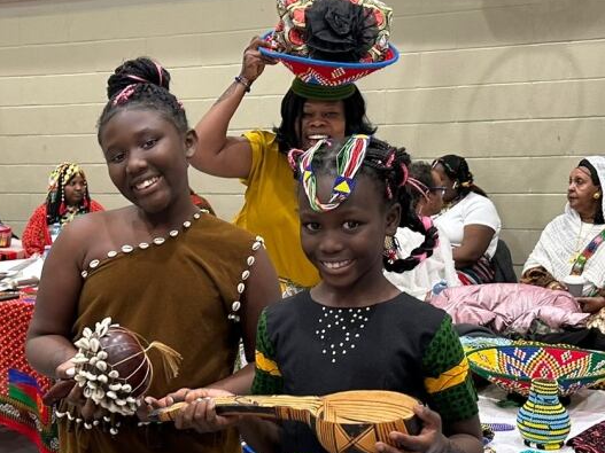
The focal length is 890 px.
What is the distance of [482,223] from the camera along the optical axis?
202 inches

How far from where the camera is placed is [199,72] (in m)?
5.99

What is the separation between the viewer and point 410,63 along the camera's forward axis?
553cm

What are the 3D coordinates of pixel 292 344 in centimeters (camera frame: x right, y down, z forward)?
(-1, 17, 126)

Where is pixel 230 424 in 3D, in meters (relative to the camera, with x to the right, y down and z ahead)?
(-0.10, 0.27, 1.22)

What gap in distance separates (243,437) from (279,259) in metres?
1.19

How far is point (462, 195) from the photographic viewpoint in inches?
210

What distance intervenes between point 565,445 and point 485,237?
93.6 inches

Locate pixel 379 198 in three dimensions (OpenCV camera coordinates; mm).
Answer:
(109, -39, 1271)

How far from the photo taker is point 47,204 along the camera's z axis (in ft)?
16.5

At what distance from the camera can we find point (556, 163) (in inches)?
210

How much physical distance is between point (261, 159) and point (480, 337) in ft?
5.02

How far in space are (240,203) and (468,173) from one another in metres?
1.55

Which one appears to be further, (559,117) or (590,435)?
(559,117)

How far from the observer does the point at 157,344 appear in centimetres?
132

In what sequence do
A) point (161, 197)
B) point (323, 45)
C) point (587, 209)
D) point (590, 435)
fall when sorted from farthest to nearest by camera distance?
point (587, 209) > point (590, 435) > point (323, 45) > point (161, 197)

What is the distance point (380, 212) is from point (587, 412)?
2235mm

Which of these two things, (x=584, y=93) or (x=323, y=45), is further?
(x=584, y=93)

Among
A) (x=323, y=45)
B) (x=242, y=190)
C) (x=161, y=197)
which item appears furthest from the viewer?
(x=242, y=190)

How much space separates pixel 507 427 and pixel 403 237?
1.54 meters

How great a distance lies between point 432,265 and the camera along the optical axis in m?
4.49

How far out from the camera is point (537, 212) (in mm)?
5403
